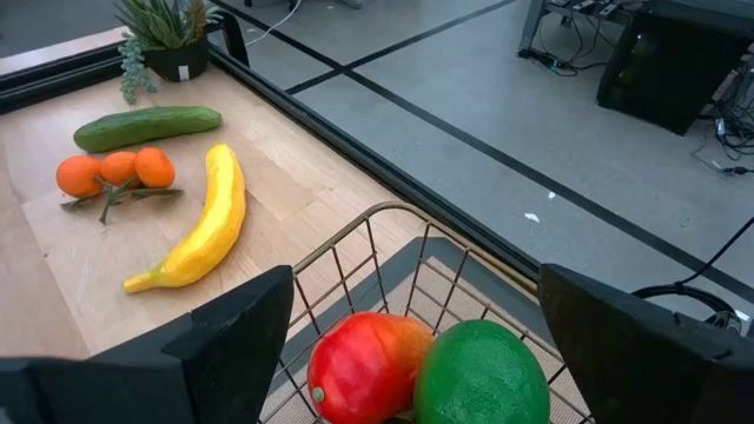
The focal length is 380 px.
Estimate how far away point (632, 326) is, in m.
0.071
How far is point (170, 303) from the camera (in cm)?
32.6
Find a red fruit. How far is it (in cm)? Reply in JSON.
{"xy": [370, 352], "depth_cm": 20.4}
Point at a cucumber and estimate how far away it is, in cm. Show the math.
Location: (121, 130)
Edge pixels: (144, 109), (150, 139)
Span in the image = √((150 − 144)² + (139 − 109)²) = 31 px
Real span ≈ 3.6 cm
Distance = focal length × real span / span in the image = 380 × 3.6 / 31 = 44.1 cm
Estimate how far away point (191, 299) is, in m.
0.329
